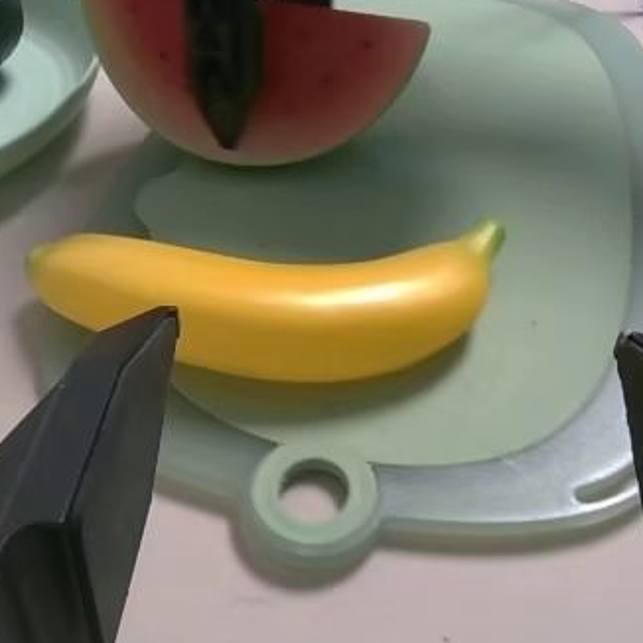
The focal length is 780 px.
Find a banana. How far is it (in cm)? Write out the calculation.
Position in the image: (257, 318)
Endpoints: (57, 313), (483, 299)
Apparent size = sqrt((483 - 57)^2 + (313 - 299)^2) = 426 px
Real size ≈ 12.8 cm
Distance from the camera = focal length * real size / apparent size = 780 * 12.8 / 426 = 23.4 cm
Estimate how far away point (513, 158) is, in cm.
31.0
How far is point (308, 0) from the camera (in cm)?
28.6
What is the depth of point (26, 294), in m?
0.272
